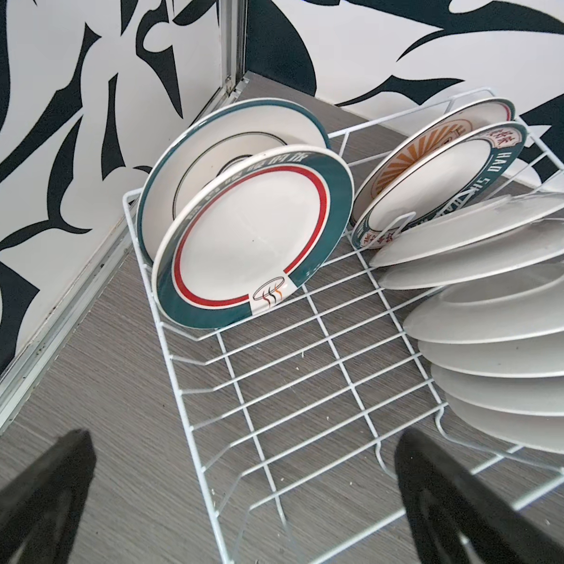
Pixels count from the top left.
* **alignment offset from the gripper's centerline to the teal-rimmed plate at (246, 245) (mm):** right 9, down 27
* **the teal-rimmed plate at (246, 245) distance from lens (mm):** 301
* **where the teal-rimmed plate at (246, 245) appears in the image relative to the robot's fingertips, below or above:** above
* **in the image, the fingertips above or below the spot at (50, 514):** above
